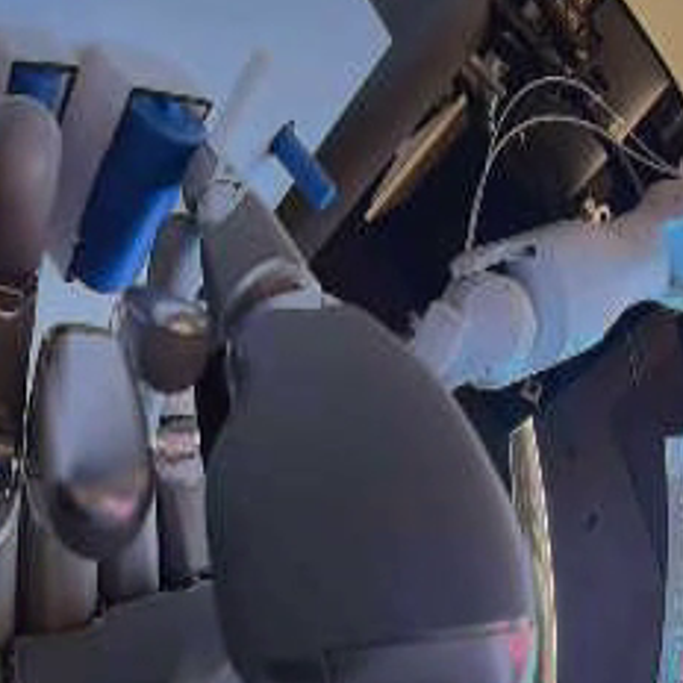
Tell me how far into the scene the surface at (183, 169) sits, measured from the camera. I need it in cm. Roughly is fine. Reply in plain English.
11 centimetres from the camera.
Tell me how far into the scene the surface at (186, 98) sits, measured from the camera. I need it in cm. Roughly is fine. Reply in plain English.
11 centimetres from the camera.
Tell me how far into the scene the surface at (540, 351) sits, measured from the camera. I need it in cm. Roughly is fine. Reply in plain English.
38 centimetres from the camera.
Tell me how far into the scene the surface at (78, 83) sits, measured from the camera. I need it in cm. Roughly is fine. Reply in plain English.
8 centimetres from the camera.
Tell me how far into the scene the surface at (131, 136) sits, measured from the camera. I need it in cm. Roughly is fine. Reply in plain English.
10 centimetres from the camera.
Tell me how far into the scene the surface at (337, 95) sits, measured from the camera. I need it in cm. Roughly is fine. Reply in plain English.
27 centimetres from the camera.
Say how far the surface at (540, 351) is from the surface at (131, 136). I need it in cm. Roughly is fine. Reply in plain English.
Around 39 centimetres.
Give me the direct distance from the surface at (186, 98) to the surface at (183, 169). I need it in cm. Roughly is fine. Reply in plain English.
Roughly 2 centimetres.
